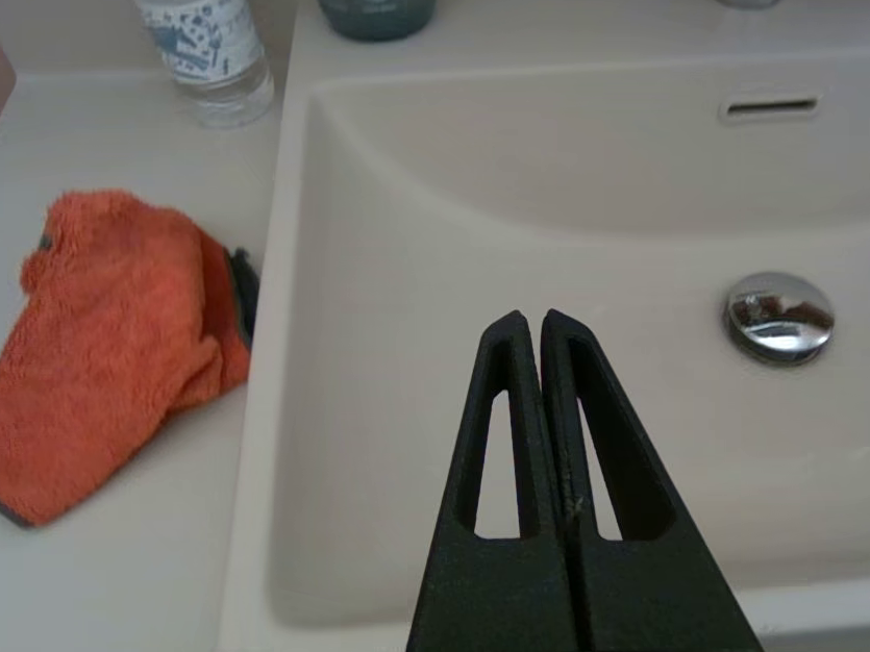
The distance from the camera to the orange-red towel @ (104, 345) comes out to 12.2 inches.
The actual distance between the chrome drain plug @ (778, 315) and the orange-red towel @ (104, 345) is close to 15.3 inches.
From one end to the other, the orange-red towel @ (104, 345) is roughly 6.3 inches.
